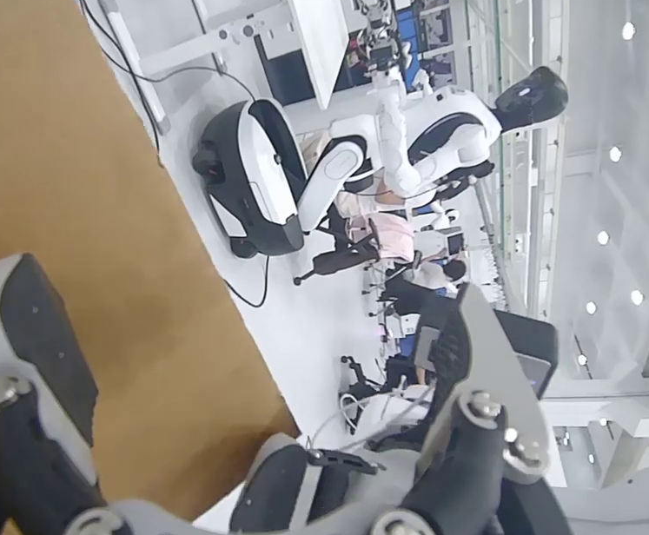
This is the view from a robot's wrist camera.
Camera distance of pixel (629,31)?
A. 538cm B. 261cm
A
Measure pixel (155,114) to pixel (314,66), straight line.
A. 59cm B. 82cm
A
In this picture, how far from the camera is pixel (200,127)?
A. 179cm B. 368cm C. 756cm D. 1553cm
A
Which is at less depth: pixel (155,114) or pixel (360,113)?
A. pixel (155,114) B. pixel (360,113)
A
